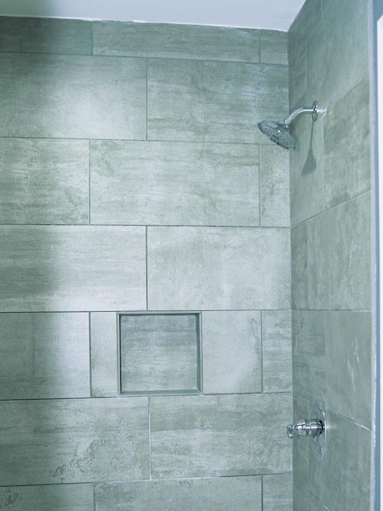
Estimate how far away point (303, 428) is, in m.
2.40
